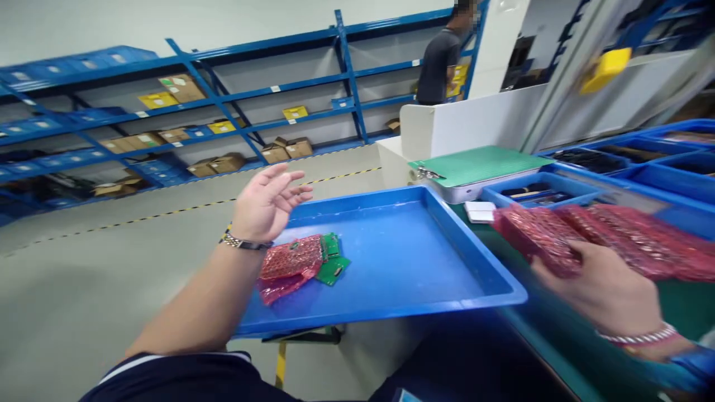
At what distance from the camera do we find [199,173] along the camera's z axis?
3.229 m

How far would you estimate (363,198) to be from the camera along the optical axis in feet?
1.722

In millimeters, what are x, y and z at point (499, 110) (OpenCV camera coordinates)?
(407, -355, 510)

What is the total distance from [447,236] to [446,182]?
178mm

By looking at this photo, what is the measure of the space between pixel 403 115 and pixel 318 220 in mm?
575

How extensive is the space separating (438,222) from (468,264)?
14.1 centimetres

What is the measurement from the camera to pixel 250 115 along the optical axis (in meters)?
2.876

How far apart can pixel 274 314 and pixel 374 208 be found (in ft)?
1.275

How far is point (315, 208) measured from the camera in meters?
0.540

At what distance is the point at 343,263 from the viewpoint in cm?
39.3

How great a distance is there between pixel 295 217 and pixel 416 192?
1.275 ft

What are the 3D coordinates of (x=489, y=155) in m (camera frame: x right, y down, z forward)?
(0.404, -0.193, 0.544)

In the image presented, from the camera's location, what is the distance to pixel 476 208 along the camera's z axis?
1.473 feet

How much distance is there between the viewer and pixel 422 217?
480mm

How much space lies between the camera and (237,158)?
303.0 centimetres

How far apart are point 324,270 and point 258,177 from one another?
28.7 centimetres

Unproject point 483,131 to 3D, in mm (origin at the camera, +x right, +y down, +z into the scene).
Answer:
(388, -297, 551)

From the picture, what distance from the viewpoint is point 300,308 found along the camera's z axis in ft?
1.071
